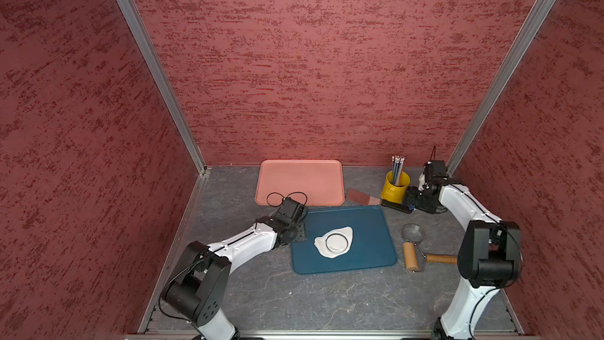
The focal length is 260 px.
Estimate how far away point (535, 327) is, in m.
0.796
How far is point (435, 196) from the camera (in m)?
0.729
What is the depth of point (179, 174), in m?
1.090
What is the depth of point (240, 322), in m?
0.808
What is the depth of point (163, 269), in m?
0.968
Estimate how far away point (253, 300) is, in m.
0.849
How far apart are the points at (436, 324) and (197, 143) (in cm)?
113.0
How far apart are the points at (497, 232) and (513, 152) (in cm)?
49.2
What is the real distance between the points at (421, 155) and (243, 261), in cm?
98.1
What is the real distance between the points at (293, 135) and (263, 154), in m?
0.188
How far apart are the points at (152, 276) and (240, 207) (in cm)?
38.7
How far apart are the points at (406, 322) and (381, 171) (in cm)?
65.0
